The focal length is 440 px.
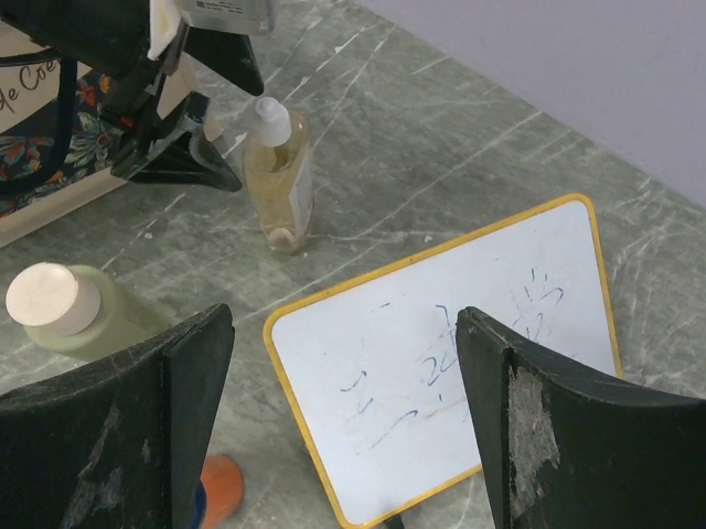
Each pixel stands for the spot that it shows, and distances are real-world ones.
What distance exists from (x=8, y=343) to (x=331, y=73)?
19.19 inches

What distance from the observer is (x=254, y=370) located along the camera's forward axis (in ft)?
1.435

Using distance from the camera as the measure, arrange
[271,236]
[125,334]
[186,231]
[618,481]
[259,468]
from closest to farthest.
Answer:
1. [618,481]
2. [125,334]
3. [259,468]
4. [271,236]
5. [186,231]

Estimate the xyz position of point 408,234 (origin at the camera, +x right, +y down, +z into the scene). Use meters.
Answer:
(0.055, -0.031, 0.502)

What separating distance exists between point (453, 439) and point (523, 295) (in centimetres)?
13.9

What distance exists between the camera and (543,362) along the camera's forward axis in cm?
9.4

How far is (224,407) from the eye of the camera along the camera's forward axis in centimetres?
42.3

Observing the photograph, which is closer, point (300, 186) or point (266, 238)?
point (300, 186)

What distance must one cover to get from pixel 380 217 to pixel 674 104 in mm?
342

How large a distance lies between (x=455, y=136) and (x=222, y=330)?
0.488 meters

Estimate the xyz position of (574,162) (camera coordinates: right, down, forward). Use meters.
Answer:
(0.272, -0.126, 0.551)

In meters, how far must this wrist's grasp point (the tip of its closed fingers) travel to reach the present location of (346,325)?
0.186

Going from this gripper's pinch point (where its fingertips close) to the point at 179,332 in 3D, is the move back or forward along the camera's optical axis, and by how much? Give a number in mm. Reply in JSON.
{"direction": "back", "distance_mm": 38}

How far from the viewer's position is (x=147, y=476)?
0.085 meters

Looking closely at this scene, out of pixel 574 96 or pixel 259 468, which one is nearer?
pixel 259 468

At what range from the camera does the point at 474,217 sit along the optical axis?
51.5 centimetres

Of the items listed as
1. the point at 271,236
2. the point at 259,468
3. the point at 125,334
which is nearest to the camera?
the point at 125,334

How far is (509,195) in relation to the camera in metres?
0.528

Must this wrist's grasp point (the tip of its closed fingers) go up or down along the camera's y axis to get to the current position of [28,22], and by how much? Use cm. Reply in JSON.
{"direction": "up", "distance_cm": 13.2}

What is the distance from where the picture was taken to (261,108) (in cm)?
32.3

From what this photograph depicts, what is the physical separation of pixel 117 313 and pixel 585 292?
39.9cm

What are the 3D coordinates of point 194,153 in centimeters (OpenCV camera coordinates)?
(-10.0, -6.5, 25.9)

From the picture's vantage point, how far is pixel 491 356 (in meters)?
0.112

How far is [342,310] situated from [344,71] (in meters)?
0.393

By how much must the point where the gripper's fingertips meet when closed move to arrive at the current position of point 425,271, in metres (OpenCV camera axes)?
(0.053, -0.009, 0.193)

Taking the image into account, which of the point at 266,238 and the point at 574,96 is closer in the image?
the point at 266,238

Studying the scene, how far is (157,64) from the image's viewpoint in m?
0.218
